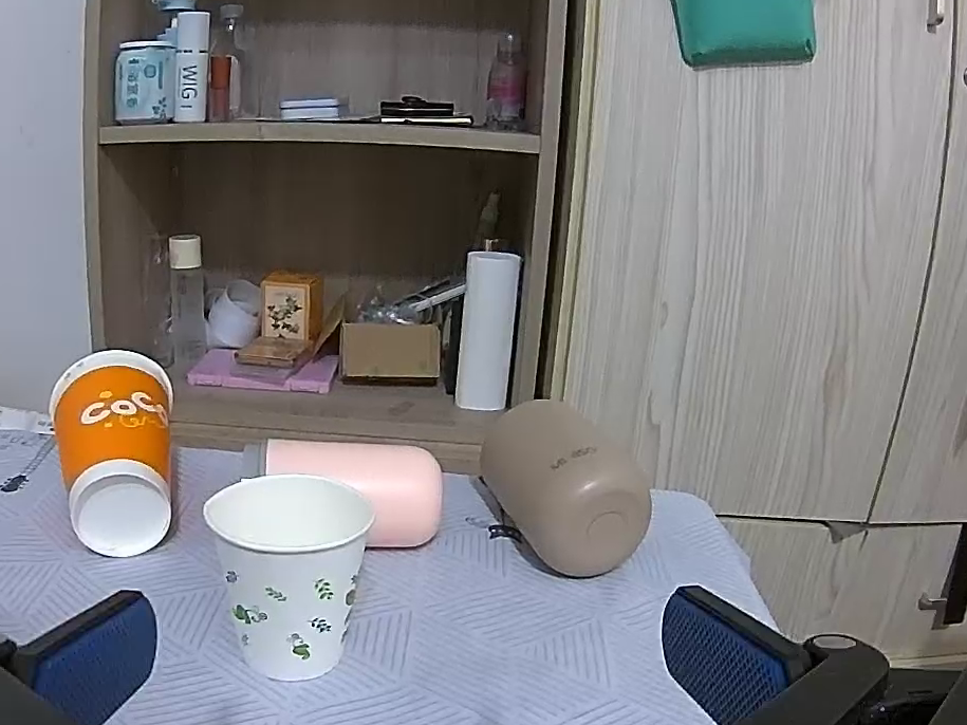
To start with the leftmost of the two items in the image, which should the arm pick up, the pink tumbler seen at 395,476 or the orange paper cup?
the orange paper cup

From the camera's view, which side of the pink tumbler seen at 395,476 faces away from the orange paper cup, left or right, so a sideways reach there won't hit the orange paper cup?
right

